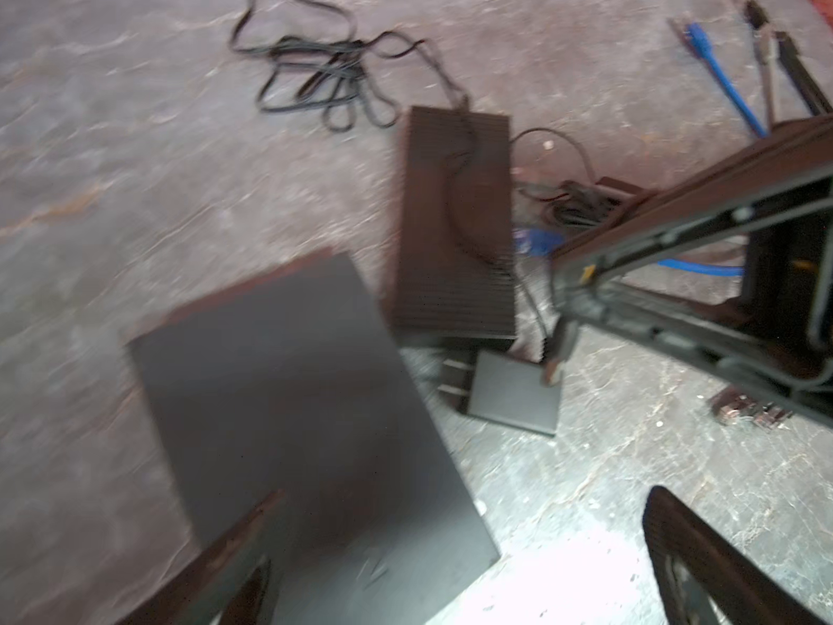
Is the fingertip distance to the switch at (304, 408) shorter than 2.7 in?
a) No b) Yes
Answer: a
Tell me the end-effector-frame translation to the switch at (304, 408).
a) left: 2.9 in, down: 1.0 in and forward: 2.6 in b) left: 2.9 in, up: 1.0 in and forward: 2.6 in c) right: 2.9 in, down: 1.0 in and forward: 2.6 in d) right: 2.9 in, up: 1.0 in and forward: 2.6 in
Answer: a
